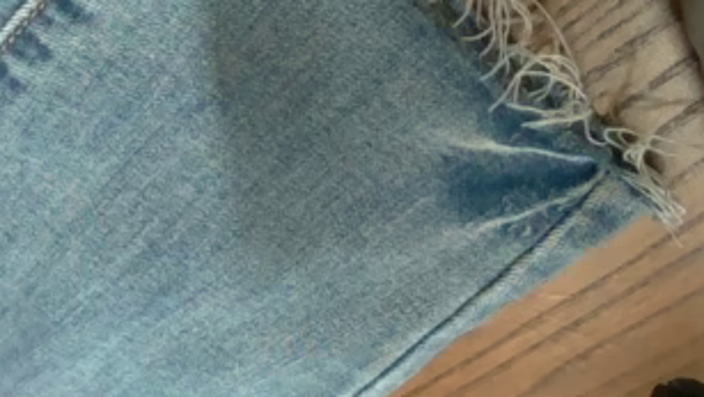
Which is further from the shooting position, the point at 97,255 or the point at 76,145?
the point at 97,255

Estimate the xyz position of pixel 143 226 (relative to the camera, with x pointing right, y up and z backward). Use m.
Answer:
(-0.052, -0.007, -0.186)

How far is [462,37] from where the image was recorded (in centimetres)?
14.3

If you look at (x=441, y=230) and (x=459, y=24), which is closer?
(x=459, y=24)

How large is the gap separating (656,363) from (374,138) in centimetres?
9.6

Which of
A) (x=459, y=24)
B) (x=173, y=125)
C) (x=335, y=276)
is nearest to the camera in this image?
(x=459, y=24)

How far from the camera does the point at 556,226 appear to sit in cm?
16.8

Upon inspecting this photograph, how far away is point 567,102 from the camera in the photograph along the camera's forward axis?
15.0 centimetres

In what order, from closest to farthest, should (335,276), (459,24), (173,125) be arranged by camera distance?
1. (459,24)
2. (173,125)
3. (335,276)

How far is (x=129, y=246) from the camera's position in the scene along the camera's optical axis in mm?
191

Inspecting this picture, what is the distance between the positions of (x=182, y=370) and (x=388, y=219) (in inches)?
3.43

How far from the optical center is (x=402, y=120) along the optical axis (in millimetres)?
158

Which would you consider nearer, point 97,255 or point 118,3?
point 118,3

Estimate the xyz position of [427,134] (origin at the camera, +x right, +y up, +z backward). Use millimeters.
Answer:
(16, 14, -159)

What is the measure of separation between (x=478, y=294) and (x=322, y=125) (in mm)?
60

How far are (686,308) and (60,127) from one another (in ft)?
0.503

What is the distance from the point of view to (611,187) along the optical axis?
0.161 metres

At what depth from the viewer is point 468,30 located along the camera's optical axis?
141 millimetres

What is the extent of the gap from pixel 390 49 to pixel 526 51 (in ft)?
0.086

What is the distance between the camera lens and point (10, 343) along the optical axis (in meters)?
0.223

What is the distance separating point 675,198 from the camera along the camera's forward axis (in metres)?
0.162

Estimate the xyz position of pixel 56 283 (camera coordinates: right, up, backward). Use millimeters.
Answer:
(-82, -23, -204)

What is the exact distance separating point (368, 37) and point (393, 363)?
98 mm
